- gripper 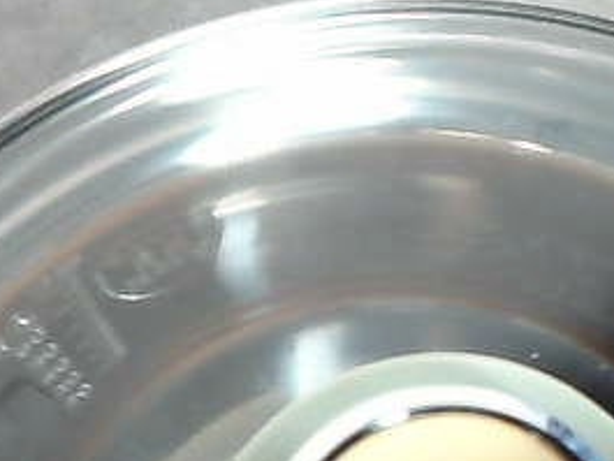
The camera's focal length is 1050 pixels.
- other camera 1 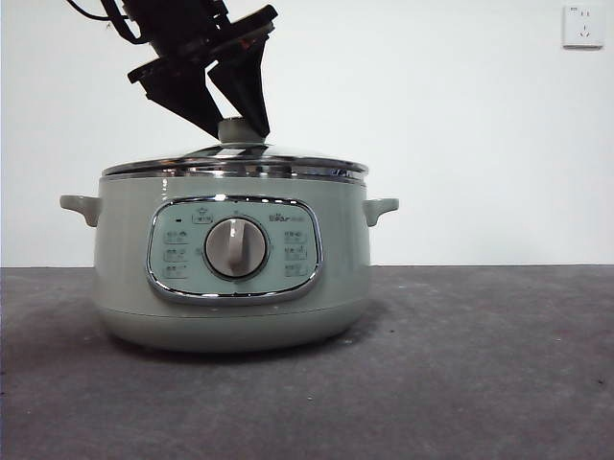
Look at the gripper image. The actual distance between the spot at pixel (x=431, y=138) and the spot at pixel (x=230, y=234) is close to four centimetres.
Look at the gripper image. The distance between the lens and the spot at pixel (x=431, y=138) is twenty-one centimetres.
